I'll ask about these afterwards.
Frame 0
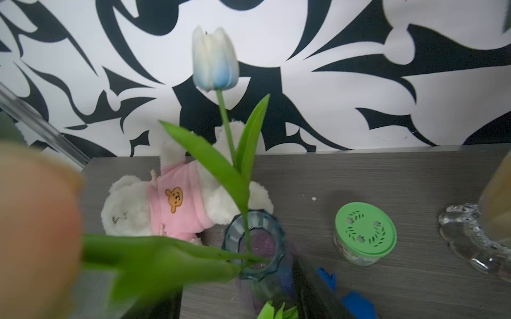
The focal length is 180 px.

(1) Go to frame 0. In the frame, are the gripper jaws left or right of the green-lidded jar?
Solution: left
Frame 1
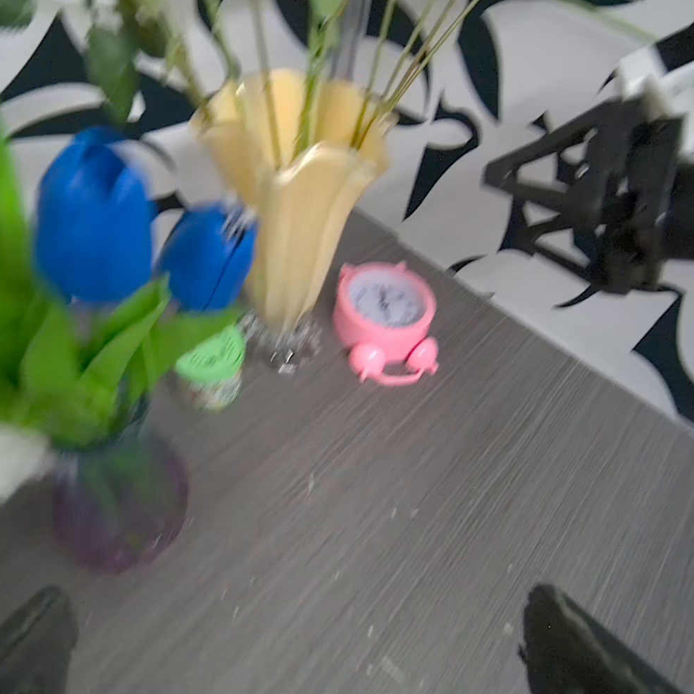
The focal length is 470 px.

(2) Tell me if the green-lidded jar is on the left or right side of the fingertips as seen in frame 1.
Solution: left
